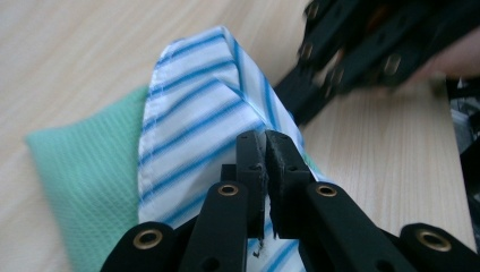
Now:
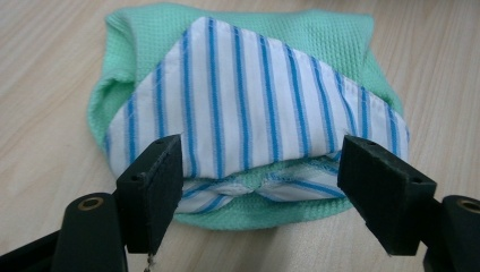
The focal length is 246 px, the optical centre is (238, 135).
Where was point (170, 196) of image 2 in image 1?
on the gripper
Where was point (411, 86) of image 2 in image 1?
[382, 220]
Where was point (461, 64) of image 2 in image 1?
[423, 186]
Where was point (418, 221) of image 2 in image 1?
on the gripper
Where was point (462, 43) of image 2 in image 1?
[419, 163]
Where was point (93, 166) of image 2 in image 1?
out of view
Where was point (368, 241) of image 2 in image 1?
out of view
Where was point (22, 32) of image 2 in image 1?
out of view
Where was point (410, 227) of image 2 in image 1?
on the gripper
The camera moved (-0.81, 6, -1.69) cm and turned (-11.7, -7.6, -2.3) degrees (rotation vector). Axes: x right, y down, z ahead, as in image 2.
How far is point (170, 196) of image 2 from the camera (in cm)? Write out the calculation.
Match in image 1: it moves with the camera, so can't triangulate
Depth ≈ 8.1 cm
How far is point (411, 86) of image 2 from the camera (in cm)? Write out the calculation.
Match in image 1: (382, 220)
Lens distortion: small
With the camera's turn undone = (382, 220) rotated by (11.7, 7.6, 2.3) degrees = (418, 178)
Disparity in y = 178 − 86 = 92 px
Pixels from centre = 178 − 135 = 43 px
Depth = (focal length × move down − pixels from centre × move ahead) ÷ disparity = (246 × 6 − 43 × (-1.69)) ÷ 92 = (1476 − (-72.67)) ÷ 92 = 1548.67 ÷ 92 = 16.8 cm
